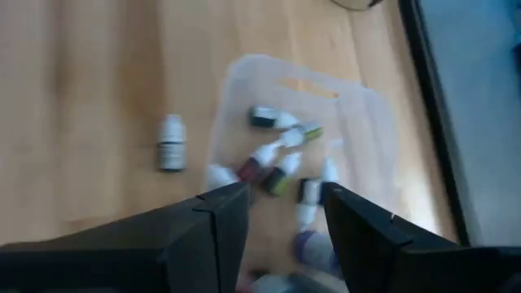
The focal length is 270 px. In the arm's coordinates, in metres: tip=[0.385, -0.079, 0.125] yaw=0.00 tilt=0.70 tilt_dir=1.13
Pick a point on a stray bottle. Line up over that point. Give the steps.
Stray bottle: at (266, 117)
Spot straight below the gripper: (227, 206)
Offset right in the picture ≈ 0.030 m
Offset up in the picture ≈ 0.080 m
Picture right, in the arm's axes = (cos(yaw), sin(yaw)) = (cos(0.00), sin(0.00)) = (1.000, 0.000)
Picture up, in the arm's axes = (-sin(yaw), cos(yaw)) = (0.000, 1.000)
Move = offset right · picture right + offset up · picture up = 0.030 · (1.000, 0.000) + 0.080 · (0.000, 1.000) = (0.030, 0.080) m
Goal = tip + move = (0.385, -0.079) + (0.030, 0.080) = (0.415, 0.001) m
Distance to move = √(0.030² + 0.080²) = 0.085 m
Lined up already (within 0.02 m)? 0.085 ≥ 0.02, so no
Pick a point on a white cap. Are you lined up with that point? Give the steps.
White cap: at (288, 165)
Spot straight below the gripper: (227, 206)
Offset right in the picture ≈ 0.056 m
Offset up in the picture ≈ 0.039 m
Picture right, in the arm's axes = (cos(yaw), sin(yaw)) = (cos(0.00), sin(0.00)) = (1.000, 0.000)
Picture up, in the arm's axes = (-sin(yaw), cos(yaw)) = (0.000, 1.000)
Move = offset right · picture right + offset up · picture up = 0.056 · (1.000, 0.000) + 0.039 · (0.000, 1.000) = (0.056, 0.039) m
Goal = tip + move = (0.385, -0.079) + (0.056, 0.039) = (0.441, -0.040) m
Distance to move = √(0.056² + 0.039²) = 0.068 m
Lined up (within 0.02 m)? 0.068 ≥ 0.02, so no
